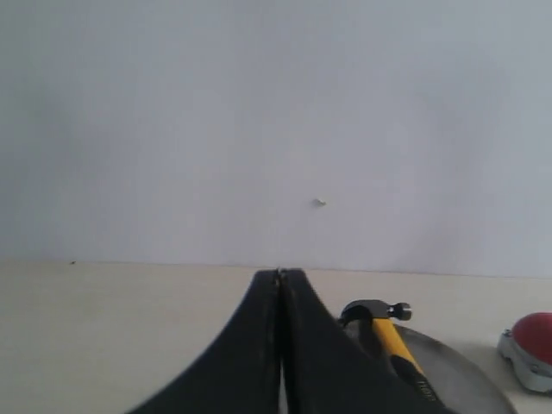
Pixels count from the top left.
| Distance (the surface at 320,61, the surface at 28,28) (centimetres) | 39.8 |
| Distance (the surface at 379,249, the surface at 303,367) (centimetres) | 68.7 |
| Distance (the surface at 47,40, the surface at 153,15) (centimetres) | 14.7 |
| sensor-to-surface at 47,40 distance (centimetres) | 58.0 |
| the surface at 28,28 range from camera (centimetres) | 57.2 |
